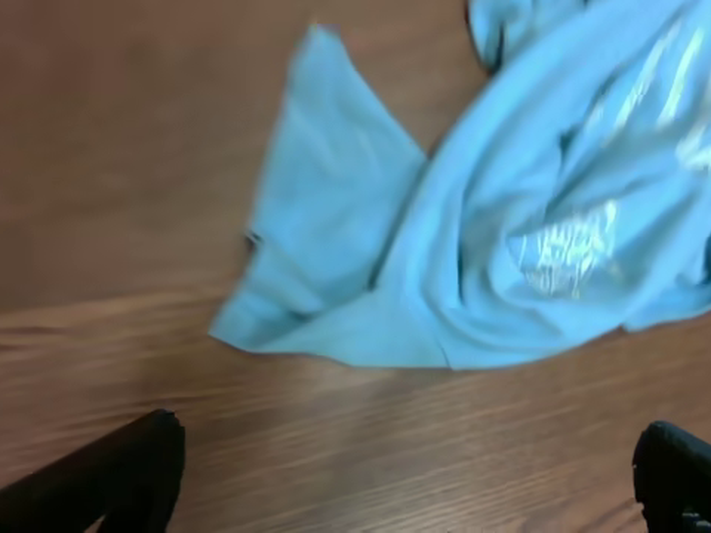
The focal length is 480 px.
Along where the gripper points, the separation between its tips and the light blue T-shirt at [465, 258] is 15.6 centimetres.
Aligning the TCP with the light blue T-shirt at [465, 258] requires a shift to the right.
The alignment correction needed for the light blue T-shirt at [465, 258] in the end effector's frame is 2.7 centimetres right and 3.3 centimetres down.
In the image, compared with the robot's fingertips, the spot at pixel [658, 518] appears lower.
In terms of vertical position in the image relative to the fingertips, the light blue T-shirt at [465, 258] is further up.
